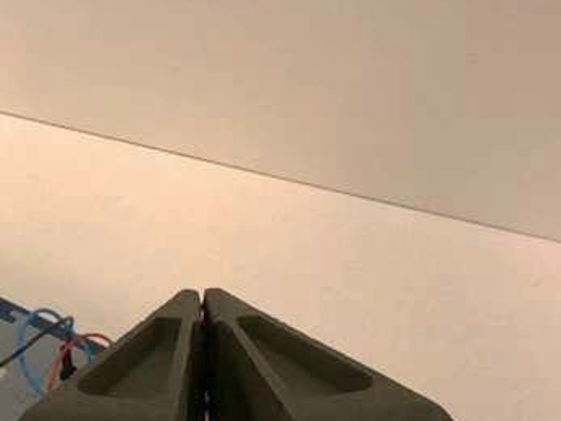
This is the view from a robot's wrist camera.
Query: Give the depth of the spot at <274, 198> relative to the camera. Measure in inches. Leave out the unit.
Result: 28.2
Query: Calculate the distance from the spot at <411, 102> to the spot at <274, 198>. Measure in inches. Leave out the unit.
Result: 6.5
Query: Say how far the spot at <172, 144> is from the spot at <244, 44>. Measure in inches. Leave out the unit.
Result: 6.1
